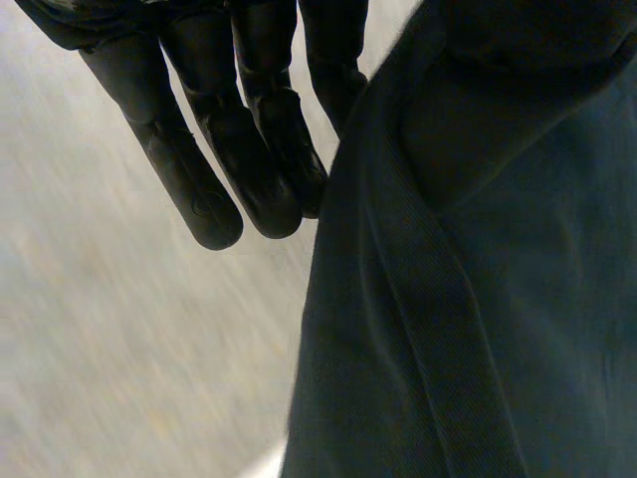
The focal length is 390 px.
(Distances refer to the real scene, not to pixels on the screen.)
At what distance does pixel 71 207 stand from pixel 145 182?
0.110 meters

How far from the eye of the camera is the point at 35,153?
1.860ft

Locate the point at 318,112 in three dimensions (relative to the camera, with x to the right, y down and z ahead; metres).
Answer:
(-0.001, -0.238, 0.712)

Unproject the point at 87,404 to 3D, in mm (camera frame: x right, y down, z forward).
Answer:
(-332, 232, 553)

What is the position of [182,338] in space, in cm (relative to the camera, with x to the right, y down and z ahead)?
(-21.1, 14.8, 60.1)

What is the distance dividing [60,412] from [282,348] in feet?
1.068

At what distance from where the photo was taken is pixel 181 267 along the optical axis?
0.612m

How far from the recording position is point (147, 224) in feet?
1.979

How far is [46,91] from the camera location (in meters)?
0.581

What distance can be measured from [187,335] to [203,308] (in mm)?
47

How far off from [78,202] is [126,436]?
35.1cm

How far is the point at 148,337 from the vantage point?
58.7 cm

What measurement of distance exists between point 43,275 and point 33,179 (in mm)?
140

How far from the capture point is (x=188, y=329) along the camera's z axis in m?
0.605

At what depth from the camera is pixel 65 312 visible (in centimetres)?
55.6

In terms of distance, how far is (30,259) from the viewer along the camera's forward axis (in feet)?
1.805

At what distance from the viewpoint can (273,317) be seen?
0.648 m

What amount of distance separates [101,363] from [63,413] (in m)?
0.079
